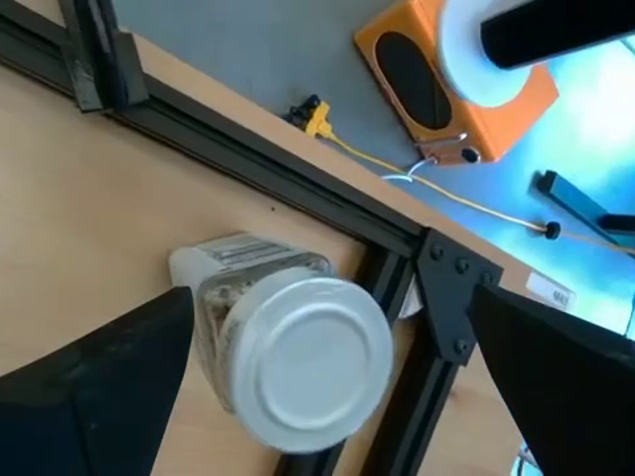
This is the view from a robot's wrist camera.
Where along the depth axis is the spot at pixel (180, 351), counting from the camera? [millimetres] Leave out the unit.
94

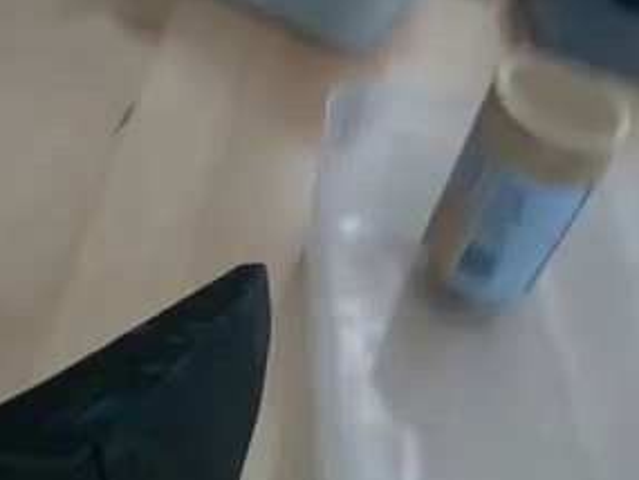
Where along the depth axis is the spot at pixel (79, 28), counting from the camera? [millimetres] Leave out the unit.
439

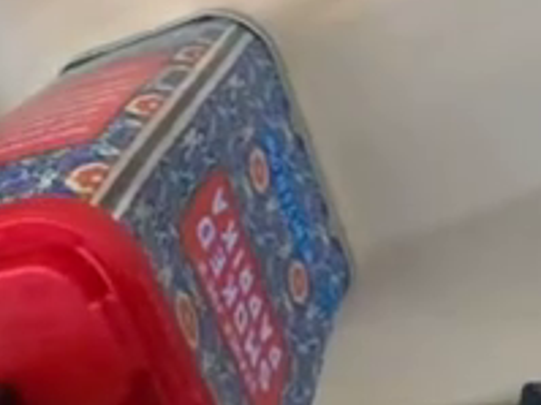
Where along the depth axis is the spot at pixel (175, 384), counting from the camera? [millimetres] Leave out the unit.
97

